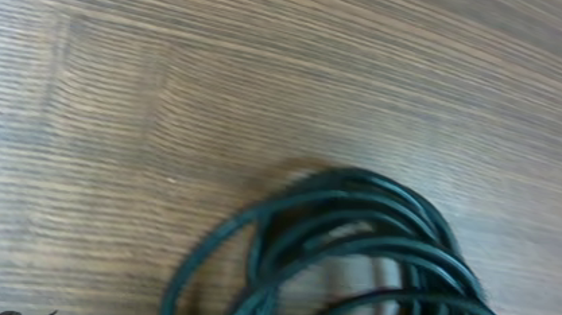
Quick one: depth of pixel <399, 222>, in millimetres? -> 189
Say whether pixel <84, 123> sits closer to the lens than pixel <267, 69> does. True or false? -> True.
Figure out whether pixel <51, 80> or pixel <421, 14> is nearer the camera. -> pixel <51, 80>
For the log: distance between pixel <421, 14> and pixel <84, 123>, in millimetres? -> 159
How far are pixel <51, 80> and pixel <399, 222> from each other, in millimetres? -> 149
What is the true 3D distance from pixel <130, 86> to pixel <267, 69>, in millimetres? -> 57
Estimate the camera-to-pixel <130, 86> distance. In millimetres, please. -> 163
